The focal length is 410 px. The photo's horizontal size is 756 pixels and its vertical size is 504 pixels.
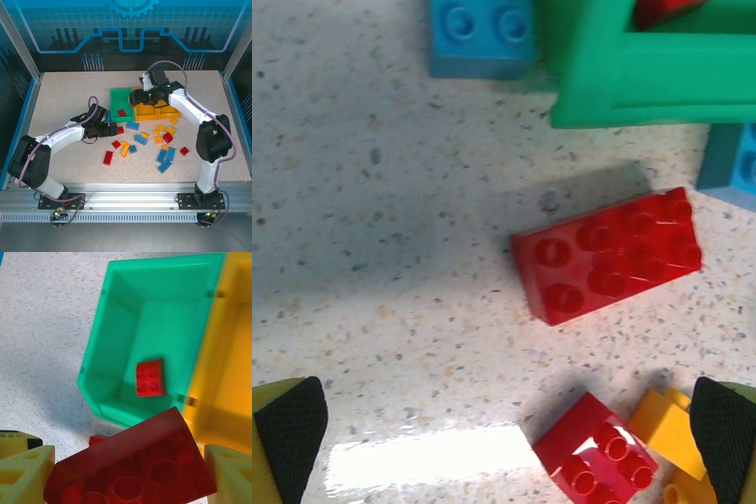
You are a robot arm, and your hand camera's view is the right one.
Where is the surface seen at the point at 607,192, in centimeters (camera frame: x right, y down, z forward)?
(4.0, -2.3, 15.9)

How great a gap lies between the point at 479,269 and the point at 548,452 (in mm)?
72

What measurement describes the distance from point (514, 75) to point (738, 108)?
0.075 metres

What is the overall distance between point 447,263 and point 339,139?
0.179 ft

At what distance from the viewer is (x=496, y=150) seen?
14.7 cm

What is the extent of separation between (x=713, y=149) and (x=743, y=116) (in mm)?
28

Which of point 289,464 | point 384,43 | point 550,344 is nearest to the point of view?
point 289,464

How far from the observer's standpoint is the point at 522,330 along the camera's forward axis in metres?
0.153

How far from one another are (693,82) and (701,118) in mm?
14

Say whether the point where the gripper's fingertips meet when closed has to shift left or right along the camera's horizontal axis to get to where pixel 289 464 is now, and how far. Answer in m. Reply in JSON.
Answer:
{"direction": "left", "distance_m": 0.044}

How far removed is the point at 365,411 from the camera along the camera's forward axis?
0.459 feet

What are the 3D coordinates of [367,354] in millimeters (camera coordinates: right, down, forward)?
(-46, 35, 139)

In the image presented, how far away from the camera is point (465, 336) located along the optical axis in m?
0.148

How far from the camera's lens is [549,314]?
0.135 metres

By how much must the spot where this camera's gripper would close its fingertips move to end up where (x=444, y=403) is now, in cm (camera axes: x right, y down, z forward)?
(-2.2, 2.1, 5.4)

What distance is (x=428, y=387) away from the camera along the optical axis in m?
0.145

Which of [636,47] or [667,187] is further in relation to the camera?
[667,187]

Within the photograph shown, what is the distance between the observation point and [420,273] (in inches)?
5.59

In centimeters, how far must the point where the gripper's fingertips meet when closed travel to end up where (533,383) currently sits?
6.5

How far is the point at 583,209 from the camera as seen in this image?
0.157 meters

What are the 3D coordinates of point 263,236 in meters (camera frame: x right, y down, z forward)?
(-0.076, -0.005, 0.128)

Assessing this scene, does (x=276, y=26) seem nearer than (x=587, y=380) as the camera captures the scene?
Yes

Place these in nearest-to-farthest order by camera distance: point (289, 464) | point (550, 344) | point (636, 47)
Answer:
point (289, 464) → point (636, 47) → point (550, 344)

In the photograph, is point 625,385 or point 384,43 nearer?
point 384,43

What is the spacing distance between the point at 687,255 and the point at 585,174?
47 mm

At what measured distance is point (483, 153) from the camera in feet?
0.477

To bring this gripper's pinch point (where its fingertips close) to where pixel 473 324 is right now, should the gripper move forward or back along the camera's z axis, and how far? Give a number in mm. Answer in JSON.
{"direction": "forward", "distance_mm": 55}
